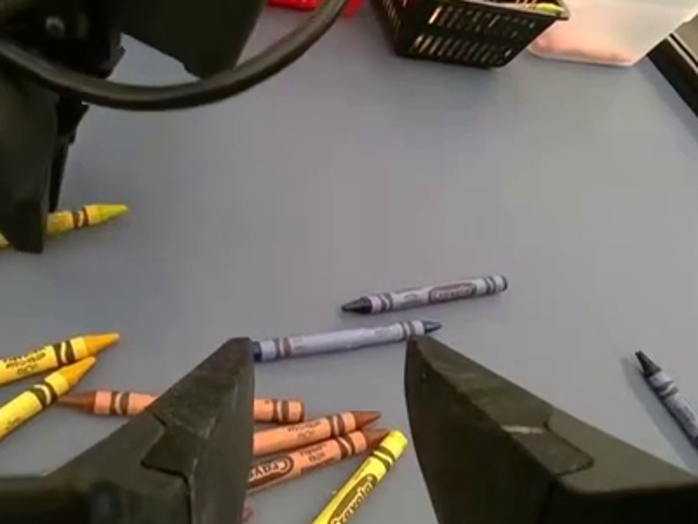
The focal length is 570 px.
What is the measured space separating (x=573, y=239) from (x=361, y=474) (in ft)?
0.67

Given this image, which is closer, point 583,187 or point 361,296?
point 361,296

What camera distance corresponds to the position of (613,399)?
0.29m

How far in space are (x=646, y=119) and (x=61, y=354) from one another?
43.8cm

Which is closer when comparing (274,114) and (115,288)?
(115,288)

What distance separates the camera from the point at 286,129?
1.041ft

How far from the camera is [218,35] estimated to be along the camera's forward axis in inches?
6.58

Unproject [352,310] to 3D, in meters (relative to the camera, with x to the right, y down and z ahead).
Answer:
(0.001, 0.022, 0.260)

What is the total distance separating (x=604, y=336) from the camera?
12.12 inches

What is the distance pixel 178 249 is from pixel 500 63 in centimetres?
28.0

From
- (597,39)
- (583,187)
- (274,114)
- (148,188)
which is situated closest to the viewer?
(148,188)

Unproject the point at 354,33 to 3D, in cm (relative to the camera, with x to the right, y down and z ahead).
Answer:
(0.2, -15.7, 39.6)

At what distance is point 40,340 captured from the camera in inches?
7.98

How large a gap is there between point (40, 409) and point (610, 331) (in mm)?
274

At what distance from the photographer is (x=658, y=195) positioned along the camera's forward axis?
0.40m

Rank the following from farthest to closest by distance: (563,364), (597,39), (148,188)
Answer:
(597,39) → (563,364) → (148,188)

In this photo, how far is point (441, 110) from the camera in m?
0.38

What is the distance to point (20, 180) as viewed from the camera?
126mm

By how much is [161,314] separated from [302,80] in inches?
7.28

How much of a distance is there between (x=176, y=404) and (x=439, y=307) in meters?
0.22

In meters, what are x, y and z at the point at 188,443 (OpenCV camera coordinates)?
(-0.019, 0.021, 0.064)

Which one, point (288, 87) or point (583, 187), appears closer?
point (288, 87)

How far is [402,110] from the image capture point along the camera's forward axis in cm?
36.2
